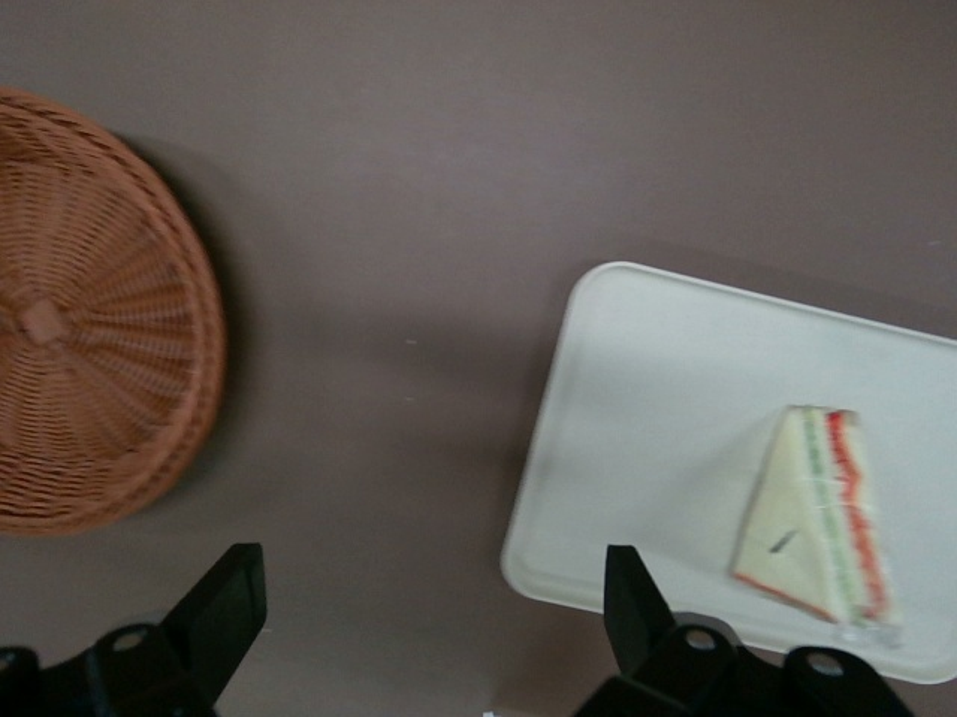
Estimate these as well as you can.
Q: Is the gripper going to be short of the sandwich even after moving 8 cm in the direction it points? Reply YES or NO.
A: YES.
Q: Do I correct left or right to get aligned with the sandwich?
A: Right.
Q: How far left/right must the TCP travel to sit in line with the cream tray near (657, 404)?
A: Right 14.2 cm.
Q: From the end effector's own viewpoint, up or down to point at the reddish-brown wicker basket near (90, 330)?
A: Up.
Q: Can you confirm the reddish-brown wicker basket lies to the right of the end effector? Reply YES or NO.
A: NO.
Q: if the hand moves 33 cm straight ahead, does it still fall short of the reddish-brown wicker basket
Reply YES or NO.
A: NO.
Q: Please estimate how far the cream tray lies ahead of the gripper tips along its pointing axis.
A: Roughly 26.2 cm.
